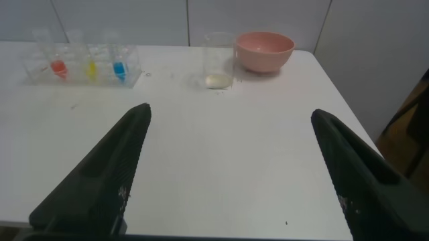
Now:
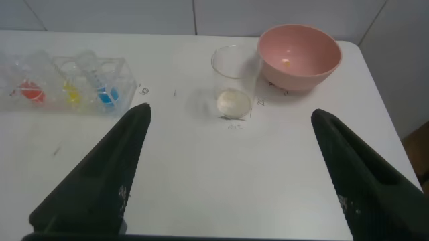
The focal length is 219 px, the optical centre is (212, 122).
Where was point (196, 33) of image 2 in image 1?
[189, 44]
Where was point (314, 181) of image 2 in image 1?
[281, 121]
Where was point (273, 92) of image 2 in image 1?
[248, 75]
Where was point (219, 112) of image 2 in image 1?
[207, 85]
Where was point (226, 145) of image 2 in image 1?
[212, 102]
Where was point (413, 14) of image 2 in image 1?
[345, 30]
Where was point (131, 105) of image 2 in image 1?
[137, 82]
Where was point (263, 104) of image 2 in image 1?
[241, 81]
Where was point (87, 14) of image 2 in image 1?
[105, 28]
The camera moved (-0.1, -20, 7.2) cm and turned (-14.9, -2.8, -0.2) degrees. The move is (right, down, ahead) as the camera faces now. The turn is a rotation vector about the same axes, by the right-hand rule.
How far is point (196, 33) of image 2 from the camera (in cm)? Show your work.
In image 1: (189, 44)
Lens distortion: small
With the camera's turn undone = (189, 44) rotated by (14.9, 2.8, 0.2) degrees = (198, -28)
Disparity in y = -28 - 33 = -61 px
Pixels from centre = -28 - 122 = -150 px
Depth = (focal length * move down - pixels from centre * move ahead) / disparity = (219 * (-20) - (-150) * 7.2) / (-61) = (-4380 - (-1080)) / (-61) = -3300 / (-61) = 54.1 cm
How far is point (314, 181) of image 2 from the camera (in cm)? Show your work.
In image 1: (281, 121)
Lens distortion: small
With the camera's turn undone = (281, 121) rotated by (14.9, 2.8, 0.2) degrees = (296, 62)
Disparity in y = 62 - 181 = -119 px
Pixels from centre = 62 - 122 = -60 px
Depth = (focal length * move down - pixels from centre * move ahead) / disparity = (219 * (-20) - (-60) * 7.2) / (-119) = (-4380 - (-432)) / (-119) = -3948 / (-119) = 33.2 cm
